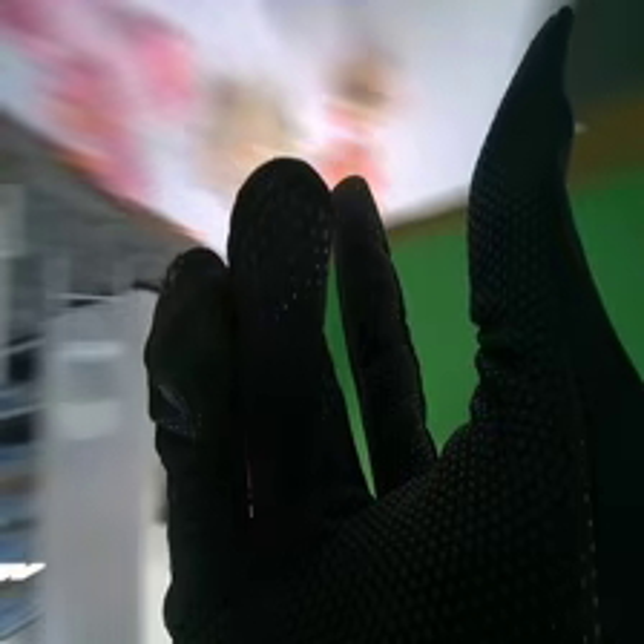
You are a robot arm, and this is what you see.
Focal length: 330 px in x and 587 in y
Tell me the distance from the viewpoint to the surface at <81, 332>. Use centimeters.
about 267.6 cm

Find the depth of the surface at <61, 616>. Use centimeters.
about 259.3 cm

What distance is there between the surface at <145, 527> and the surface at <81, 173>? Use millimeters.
about 2838 mm

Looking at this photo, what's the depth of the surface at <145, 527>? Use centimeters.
about 257.8 cm

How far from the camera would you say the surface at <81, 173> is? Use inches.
about 9.3 in

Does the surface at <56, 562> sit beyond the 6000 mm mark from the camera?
no

